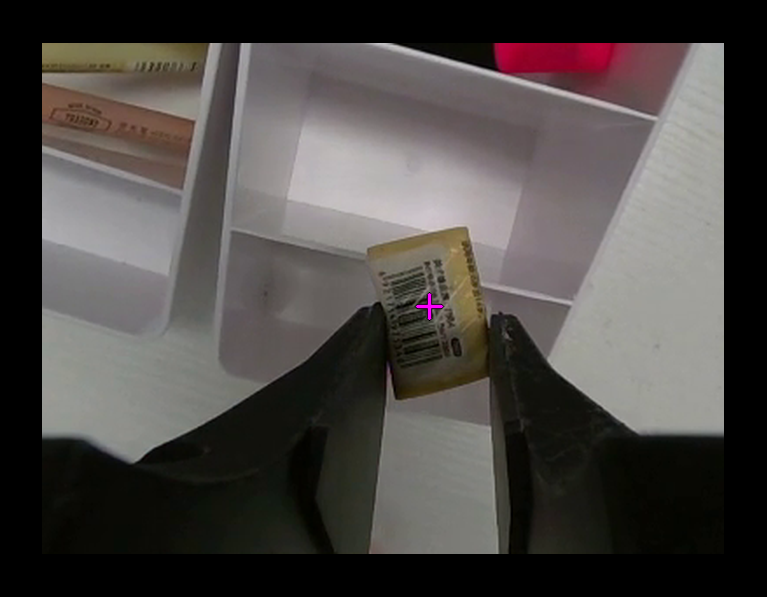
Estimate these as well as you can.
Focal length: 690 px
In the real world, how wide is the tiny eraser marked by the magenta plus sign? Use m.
0.020 m.
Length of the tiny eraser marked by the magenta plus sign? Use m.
0.031 m.
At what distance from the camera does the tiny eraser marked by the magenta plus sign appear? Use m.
0.139 m.
